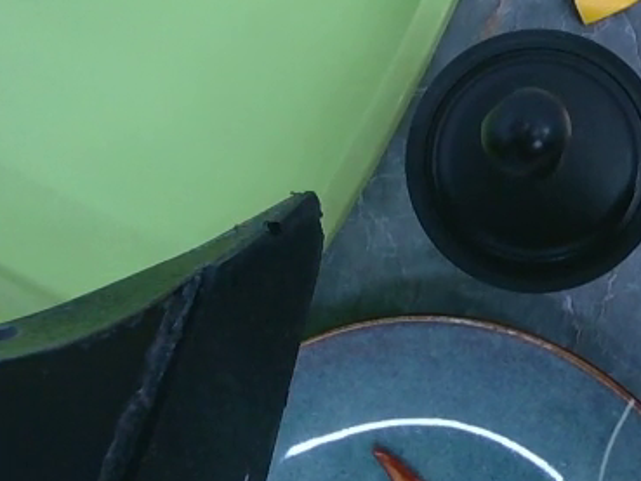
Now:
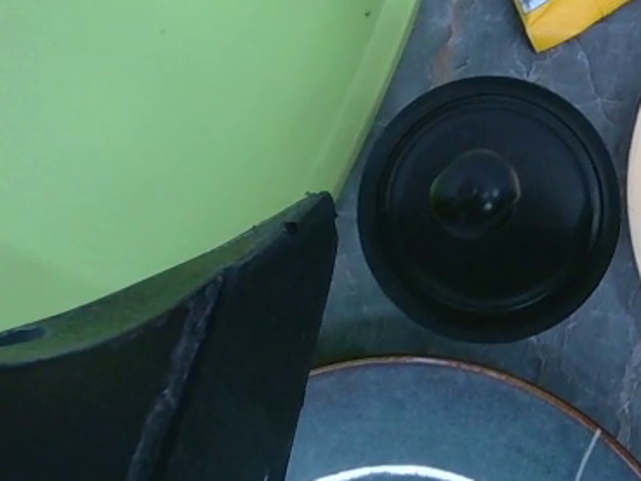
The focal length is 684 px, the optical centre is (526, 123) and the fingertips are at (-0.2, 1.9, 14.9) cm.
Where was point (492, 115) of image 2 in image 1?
[544, 67]
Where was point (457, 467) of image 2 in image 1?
[491, 428]
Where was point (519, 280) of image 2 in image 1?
[563, 230]
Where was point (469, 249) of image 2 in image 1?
[515, 193]
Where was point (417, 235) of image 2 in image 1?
[464, 182]
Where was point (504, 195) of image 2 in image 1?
[555, 134]
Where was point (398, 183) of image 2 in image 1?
[446, 131]
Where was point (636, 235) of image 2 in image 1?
out of view
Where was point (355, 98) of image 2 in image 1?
[400, 63]
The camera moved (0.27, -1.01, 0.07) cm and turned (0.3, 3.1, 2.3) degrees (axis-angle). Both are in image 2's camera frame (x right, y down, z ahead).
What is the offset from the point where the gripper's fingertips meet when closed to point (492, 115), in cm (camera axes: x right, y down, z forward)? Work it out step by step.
In image 1: (544, 67)
Lens distortion: small
With the camera's turn undone = (544, 67) rotated by (-0.3, -3.1, -2.3) degrees = (505, 71)
Parallax in y = 71 - 115 = -44 px
Pixels from centre = 71 - 123 = -52 px
Depth = (focal length * move down - pixels from centre * move ahead) / parallax = (684 * (-1.01) - (-52) * 0.07) / (-44) = (-690.84 - (-3.64)) / (-44) = -687.2 / (-44) = 15.6 cm
Right of the camera = (x - centre x) * depth / focal length = (492 - 526) * 15.6 / 684 = -0.8 cm
Down from the camera = (y - centre y) * depth / focal length = (115 - 123) * 15.6 / 684 = -0.2 cm
From the fingertips = (right, down, depth) - fingertips = (-0.8, -0.2, 15.6) - (-0.2, 1.9, 14.9) = (-0.6, -2.1, 0.7) cm
Would closing now pinch that exact spot? no
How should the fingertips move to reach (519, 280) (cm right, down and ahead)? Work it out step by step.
In image 1: (563, 230)
Lens distortion: small
With the camera's turn undone = (563, 230) rotated by (-0.3, -3.1, -2.3) degrees = (530, 233)
Parallax in y = 233 - 280 = -47 px
Pixels from centre = 233 - 123 = 110 px
Depth = (focal length * move down - pixels from centre * move ahead) / parallax = (684 * (-1.01) - 110 * 0.07) / (-47) = (-690.84 - 7.7) / (-47) = -698.54 / (-47) = 14.9 cm
Right of the camera = (x - centre x) * depth / focal length = (519 - 526) * 14.9 / 684 = -0.2 cm
Down from the camera = (y - centre y) * depth / focal length = (280 - 123) * 14.9 / 684 = 3.4 cm
From the fingertips = (right, down, depth) - fingertips = (-0.2, 3.4, 14.9) - (-0.2, 1.9, 14.9) = (0.0, 1.5, 0.0) cm
Would closing now pinch that exact spot? yes
